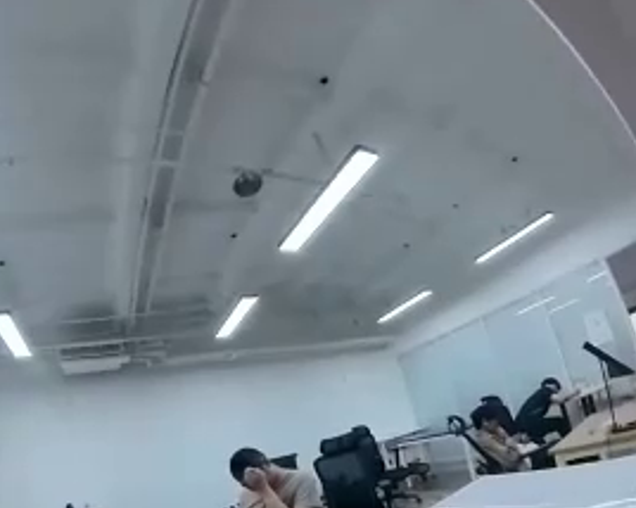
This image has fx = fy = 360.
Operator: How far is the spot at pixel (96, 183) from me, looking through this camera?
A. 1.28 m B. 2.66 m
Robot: B.
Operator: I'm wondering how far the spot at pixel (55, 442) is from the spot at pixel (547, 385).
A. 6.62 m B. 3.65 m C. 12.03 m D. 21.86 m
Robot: A.
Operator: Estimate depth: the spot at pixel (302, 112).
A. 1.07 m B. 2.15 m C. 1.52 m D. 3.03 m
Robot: D.
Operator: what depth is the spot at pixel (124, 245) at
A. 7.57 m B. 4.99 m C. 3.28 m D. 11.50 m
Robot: C.
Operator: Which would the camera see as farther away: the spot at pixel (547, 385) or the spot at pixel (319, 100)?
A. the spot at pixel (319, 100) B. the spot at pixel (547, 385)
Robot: B.
